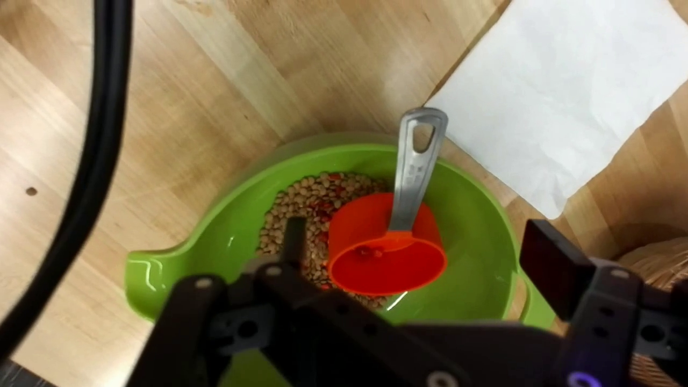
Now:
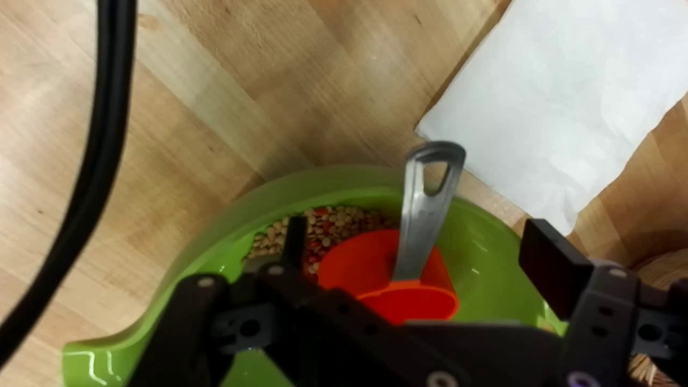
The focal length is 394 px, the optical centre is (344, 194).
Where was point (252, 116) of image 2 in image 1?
[282, 91]
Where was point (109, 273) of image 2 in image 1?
[155, 217]
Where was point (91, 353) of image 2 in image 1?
[148, 263]
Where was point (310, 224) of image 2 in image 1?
[325, 187]
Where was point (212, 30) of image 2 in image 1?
[253, 18]
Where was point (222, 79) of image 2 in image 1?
[259, 59]
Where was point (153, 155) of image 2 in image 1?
[198, 119]
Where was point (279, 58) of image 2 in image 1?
[307, 44]
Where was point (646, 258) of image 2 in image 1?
[633, 248]
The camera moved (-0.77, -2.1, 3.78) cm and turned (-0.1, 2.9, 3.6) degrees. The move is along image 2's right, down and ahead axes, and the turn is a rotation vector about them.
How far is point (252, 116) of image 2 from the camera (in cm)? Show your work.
In image 1: (282, 91)
Lens distortion: small
Corrected for the turn = (282, 91) rotated by (0.1, -2.9, -3.6) degrees = (255, 94)
Parallax in y = 94 - 116 = -22 px
Pixels from centre = 94 - 194 = -100 px
Depth = (focal length * move down - pixels from centre * move ahead) / parallax = (394 * (-2.1) - (-100) * 3.78) / (-22) = (-827.4 - (-378)) / (-22) = -449.4 / (-22) = 20.4 cm
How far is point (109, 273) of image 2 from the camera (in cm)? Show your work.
In image 1: (155, 217)
Lens distortion: small
Corrected for the turn = (155, 217) rotated by (0.1, -2.9, -3.6) degrees = (132, 230)
Parallax in y = 230 - 273 = -43 px
Pixels from centre = 230 - 194 = 36 px
Depth = (focal length * move down - pixels from centre * move ahead) / parallax = (394 * (-2.1) - 36 * 3.78) / (-43) = (-827.4 - 136.08) / (-43) = -963.48 / (-43) = 22.4 cm
